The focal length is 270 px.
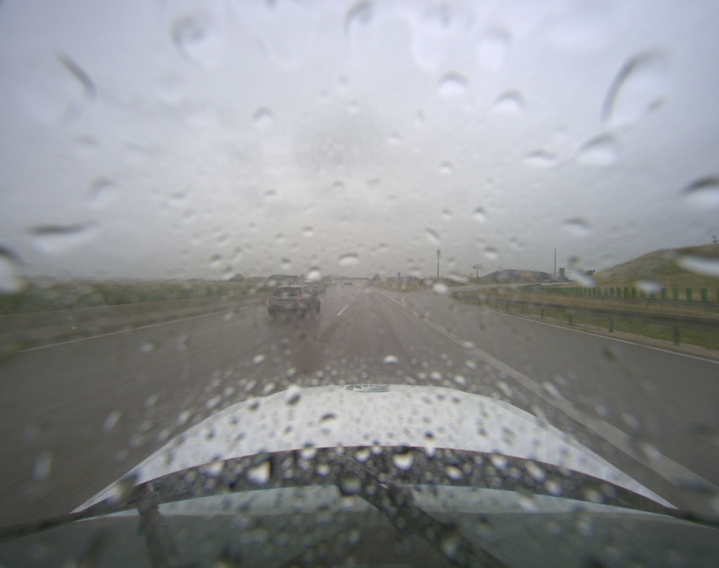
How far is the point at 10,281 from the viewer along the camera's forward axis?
26.1 m

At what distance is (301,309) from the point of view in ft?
34.6

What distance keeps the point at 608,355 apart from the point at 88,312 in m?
15.2

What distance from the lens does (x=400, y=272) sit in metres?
58.5

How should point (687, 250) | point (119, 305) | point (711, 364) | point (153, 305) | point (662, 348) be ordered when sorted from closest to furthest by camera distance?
point (711, 364)
point (662, 348)
point (119, 305)
point (153, 305)
point (687, 250)

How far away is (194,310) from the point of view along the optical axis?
48.5 feet

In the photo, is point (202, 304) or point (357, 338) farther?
point (202, 304)

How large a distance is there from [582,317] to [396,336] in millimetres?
12472

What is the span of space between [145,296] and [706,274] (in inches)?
2742

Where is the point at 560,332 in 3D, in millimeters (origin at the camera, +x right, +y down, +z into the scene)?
(6080, 1528, 8365)

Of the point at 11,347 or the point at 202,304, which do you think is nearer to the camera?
the point at 11,347

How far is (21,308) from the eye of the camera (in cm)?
800

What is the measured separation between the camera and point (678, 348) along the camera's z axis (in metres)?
6.26

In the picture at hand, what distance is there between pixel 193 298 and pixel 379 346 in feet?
43.8

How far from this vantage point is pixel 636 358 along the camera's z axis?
5.32 meters

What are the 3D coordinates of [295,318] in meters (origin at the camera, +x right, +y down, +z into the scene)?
(-2.58, 1.34, 10.06)

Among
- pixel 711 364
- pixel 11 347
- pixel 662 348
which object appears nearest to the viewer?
pixel 711 364

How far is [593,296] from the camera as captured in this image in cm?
2055

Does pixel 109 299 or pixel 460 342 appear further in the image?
pixel 109 299

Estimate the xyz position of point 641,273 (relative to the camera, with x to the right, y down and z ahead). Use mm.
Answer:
(60619, -2042, 58909)

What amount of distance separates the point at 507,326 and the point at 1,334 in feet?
49.1

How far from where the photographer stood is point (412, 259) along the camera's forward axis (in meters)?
57.9

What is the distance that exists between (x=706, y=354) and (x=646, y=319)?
6.10ft
